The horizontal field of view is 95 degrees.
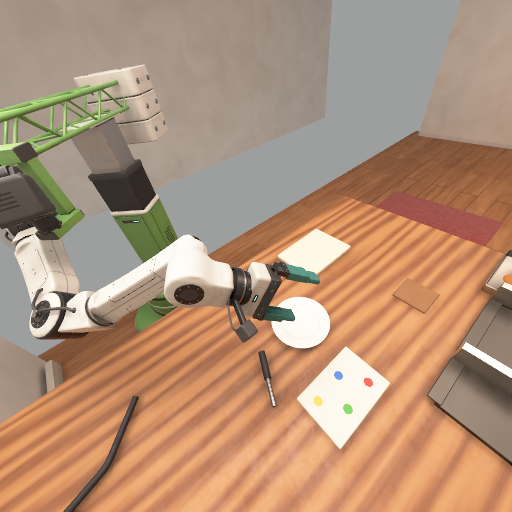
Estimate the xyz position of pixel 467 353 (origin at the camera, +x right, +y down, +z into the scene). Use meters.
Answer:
(0.500, 0.230, 0.552)

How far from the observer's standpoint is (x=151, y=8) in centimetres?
250.9

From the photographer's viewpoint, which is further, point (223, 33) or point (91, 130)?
point (223, 33)

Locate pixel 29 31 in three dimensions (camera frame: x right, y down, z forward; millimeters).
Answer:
(-2027, -2009, 2090)

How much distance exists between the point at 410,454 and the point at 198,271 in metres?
0.581

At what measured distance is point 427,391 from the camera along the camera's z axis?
0.563 m

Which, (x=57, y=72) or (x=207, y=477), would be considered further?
(x=57, y=72)

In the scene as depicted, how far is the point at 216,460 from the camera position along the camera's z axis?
521mm

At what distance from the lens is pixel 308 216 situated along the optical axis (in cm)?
244.9

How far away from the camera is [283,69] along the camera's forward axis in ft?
12.483

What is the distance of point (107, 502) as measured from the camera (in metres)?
0.495

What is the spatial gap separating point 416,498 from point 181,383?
1.846ft

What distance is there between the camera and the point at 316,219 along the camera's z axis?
1116 mm

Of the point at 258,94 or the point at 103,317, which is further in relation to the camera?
the point at 258,94

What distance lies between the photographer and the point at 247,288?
0.399 m

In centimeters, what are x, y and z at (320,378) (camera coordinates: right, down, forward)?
(16.8, 31.8, 60.7)

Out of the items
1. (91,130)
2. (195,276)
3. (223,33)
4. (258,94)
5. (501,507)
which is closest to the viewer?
(195,276)

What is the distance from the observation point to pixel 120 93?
96.4cm

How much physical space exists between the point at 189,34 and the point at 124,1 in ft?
2.312

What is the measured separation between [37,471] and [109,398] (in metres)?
0.184

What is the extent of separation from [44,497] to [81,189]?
10.495 ft

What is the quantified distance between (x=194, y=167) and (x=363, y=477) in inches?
151.51

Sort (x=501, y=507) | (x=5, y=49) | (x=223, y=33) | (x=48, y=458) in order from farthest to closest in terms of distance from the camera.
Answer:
(x=223, y=33)
(x=5, y=49)
(x=48, y=458)
(x=501, y=507)
